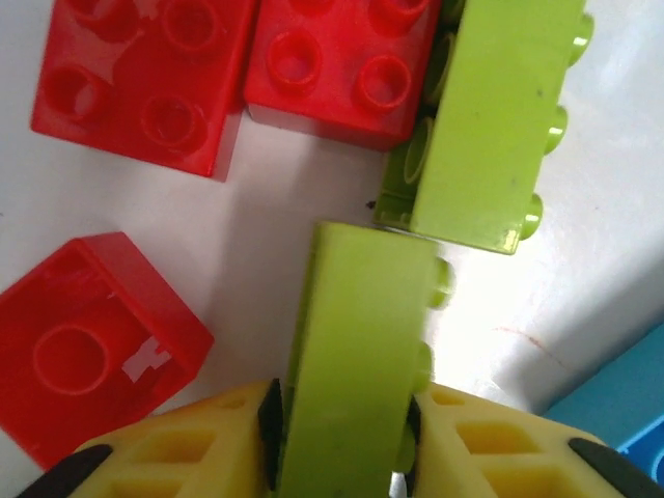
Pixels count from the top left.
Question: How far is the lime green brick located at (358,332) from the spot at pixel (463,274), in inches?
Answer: Roughly 1.7 inches

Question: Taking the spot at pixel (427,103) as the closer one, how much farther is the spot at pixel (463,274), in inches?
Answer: Roughly 1.1 inches

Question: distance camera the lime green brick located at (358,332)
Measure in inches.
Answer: Roughly 2.6 inches

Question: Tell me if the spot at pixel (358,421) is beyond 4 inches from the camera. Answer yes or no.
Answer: No

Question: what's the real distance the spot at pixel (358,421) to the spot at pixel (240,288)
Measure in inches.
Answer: Roughly 1.6 inches

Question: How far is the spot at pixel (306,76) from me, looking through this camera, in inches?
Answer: Roughly 2.9 inches

